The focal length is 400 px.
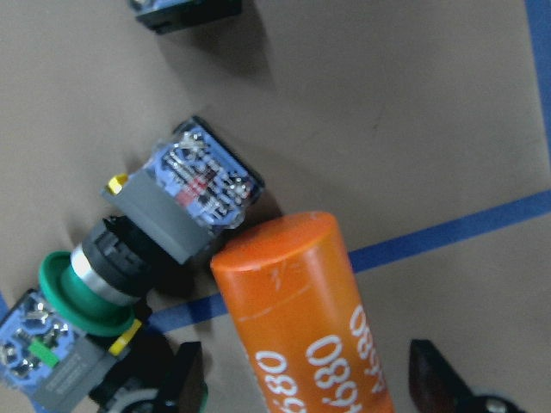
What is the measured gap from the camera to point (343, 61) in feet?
0.50

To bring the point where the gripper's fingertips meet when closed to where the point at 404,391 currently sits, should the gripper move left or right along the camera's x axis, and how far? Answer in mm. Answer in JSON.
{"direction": "right", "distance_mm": 46}

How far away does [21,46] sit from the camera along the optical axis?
0.475ft

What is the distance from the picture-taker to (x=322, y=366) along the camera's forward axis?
127 millimetres

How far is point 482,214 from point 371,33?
0.09m

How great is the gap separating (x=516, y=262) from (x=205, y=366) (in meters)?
0.14

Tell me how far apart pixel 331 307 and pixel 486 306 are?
93 mm

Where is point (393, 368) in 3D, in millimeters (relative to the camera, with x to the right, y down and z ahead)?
(52, 74, 181)

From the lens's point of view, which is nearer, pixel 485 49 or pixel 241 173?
pixel 241 173

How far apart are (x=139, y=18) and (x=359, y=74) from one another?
3.17 inches

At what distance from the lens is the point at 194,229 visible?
5.15 inches

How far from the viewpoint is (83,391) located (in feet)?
0.46

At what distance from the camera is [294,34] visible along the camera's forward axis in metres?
0.15

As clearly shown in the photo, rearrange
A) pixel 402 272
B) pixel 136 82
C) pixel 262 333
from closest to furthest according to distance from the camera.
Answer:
pixel 262 333 < pixel 136 82 < pixel 402 272

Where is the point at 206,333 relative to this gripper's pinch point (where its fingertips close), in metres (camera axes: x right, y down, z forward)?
(-0.043, -0.003, 0.012)

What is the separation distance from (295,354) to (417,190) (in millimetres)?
84

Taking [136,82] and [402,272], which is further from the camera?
[402,272]

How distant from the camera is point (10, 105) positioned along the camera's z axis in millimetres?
149

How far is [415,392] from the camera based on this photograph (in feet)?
0.47

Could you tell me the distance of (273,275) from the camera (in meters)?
0.12

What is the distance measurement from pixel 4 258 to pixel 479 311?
203 millimetres

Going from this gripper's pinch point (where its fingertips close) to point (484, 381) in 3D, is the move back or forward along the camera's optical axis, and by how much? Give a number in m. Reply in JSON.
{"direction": "forward", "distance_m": 0.025}

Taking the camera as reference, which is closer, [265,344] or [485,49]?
[265,344]

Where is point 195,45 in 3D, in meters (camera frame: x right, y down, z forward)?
(-0.031, -0.060, 0.148)

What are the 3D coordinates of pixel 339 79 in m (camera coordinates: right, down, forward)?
(0.023, -0.049, 0.153)

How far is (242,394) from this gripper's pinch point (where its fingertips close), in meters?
0.04

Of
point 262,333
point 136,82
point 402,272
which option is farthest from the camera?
point 402,272
